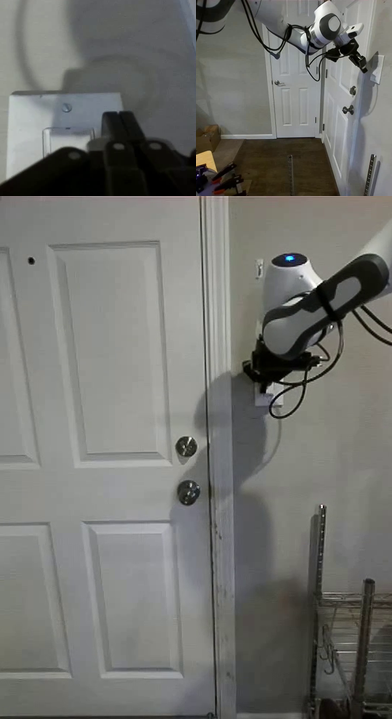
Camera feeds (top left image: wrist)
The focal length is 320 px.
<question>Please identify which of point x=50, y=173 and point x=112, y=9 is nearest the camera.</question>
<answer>point x=50, y=173</answer>
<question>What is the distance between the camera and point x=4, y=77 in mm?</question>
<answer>229</answer>
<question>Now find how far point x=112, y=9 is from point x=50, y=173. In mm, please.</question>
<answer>201</answer>
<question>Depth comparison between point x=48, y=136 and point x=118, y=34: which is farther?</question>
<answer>point x=118, y=34</answer>
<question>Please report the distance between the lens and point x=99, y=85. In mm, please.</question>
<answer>238</answer>
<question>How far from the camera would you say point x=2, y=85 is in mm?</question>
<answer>226</answer>
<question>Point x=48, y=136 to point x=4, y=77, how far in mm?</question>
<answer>59</answer>
